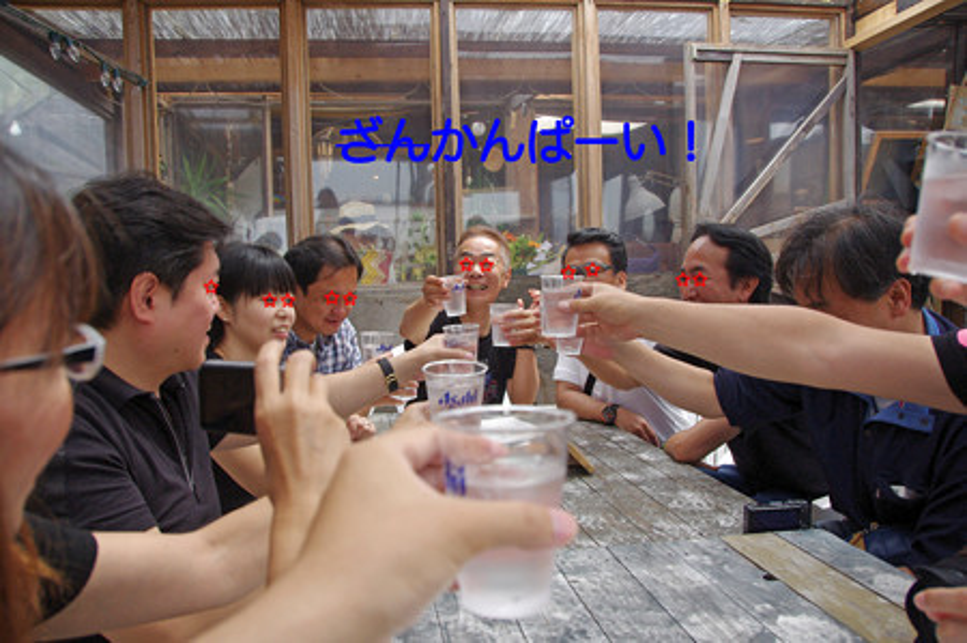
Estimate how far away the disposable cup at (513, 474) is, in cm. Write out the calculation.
Edge pixels: (503, 405), (503, 619)
Actual size ≈ 12.6 cm
Apparent size = 619 - 405 = 214 px
Focal length ≈ 720 px
Distance from the camera = focal length · actual size / apparent size = 720 · 12.6 / 214 = 42.4 cm
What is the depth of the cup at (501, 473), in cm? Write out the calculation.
Edge pixels: (503, 405), (503, 619)
Actual size ≈ 12.6 cm
Apparent size = 619 - 405 = 214 px
Distance from the camera = focal length · actual size / apparent size = 720 · 12.6 / 214 = 42.4 cm
